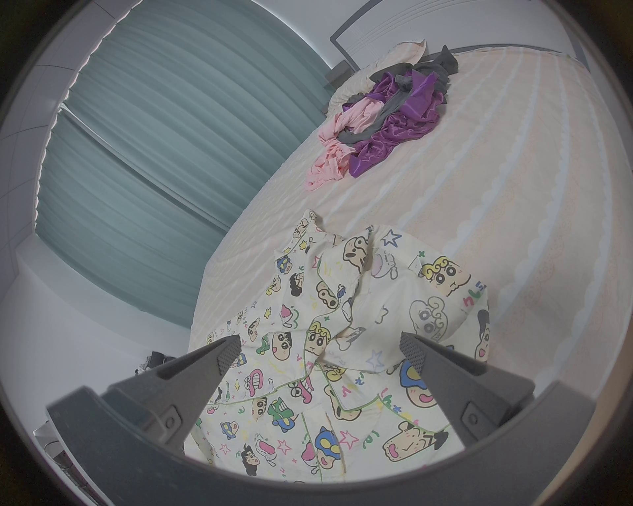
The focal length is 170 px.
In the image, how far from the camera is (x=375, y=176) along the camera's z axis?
310mm

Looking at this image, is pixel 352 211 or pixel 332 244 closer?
pixel 332 244

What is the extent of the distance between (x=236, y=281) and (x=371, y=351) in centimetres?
51.3

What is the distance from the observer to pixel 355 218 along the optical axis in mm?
289

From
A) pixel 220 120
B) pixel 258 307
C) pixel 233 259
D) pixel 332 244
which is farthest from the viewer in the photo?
pixel 220 120

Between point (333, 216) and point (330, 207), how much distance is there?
3.3 centimetres

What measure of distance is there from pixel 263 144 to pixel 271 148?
7.7cm

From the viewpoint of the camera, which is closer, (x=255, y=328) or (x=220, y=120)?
(x=255, y=328)

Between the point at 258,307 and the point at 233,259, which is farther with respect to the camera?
the point at 233,259

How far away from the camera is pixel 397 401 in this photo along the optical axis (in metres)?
0.106

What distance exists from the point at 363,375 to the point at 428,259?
0.140 meters

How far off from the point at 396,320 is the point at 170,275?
2143mm

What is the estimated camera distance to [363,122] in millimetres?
349

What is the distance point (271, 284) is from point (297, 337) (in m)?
0.160

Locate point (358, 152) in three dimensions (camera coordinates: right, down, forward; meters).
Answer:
(0.104, -0.243, 0.370)

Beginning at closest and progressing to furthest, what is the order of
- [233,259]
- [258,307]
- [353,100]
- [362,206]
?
[362,206], [258,307], [353,100], [233,259]

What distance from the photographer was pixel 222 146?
1141 mm

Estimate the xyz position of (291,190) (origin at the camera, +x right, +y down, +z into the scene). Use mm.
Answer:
(-92, -231, 612)

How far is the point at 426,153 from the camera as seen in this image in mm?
242

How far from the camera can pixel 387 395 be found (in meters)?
0.115

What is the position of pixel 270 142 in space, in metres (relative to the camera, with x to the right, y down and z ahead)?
(-0.385, -0.931, 1.265)

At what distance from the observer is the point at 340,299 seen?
22.0cm

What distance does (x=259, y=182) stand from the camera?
4.596 feet
